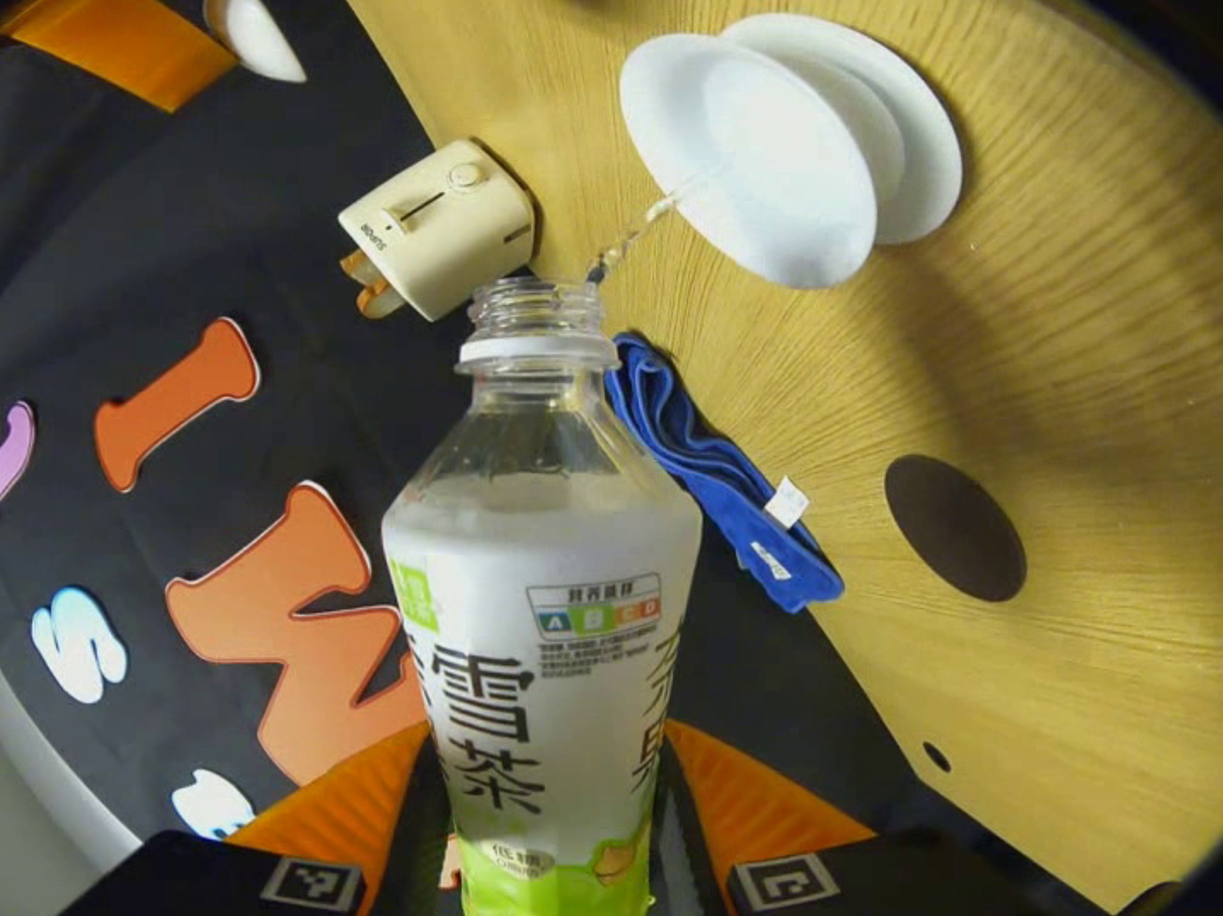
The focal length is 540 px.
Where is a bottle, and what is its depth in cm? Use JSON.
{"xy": [540, 532], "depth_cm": 7.8}
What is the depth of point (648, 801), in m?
0.105
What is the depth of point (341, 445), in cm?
60.1
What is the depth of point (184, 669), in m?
0.559
